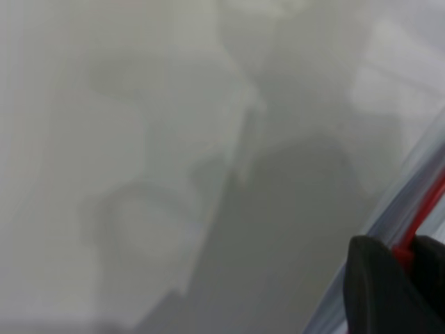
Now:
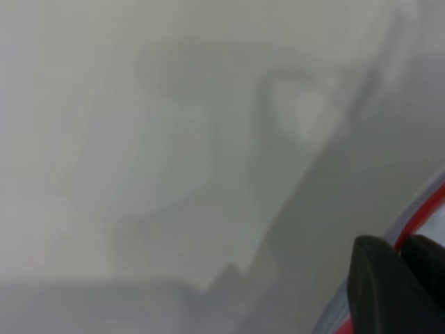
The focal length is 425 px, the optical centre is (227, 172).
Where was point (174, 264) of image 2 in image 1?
out of view
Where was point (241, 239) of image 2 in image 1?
out of view
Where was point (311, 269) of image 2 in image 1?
out of view
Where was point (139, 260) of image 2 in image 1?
out of view
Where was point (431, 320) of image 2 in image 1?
on the gripper
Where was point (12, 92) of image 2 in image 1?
out of view
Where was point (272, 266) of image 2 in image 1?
out of view
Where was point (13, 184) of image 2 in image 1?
out of view
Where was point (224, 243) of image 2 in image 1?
out of view
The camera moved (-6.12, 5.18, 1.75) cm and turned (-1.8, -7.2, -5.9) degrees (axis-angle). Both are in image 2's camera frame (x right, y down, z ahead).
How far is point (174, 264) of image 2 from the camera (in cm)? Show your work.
In image 1: out of view, so can't triangulate
Estimated depth ≈ 18.5 cm
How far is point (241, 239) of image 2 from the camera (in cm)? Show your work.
In image 1: out of view, so can't triangulate
Estimated depth ≈ 19.6 cm
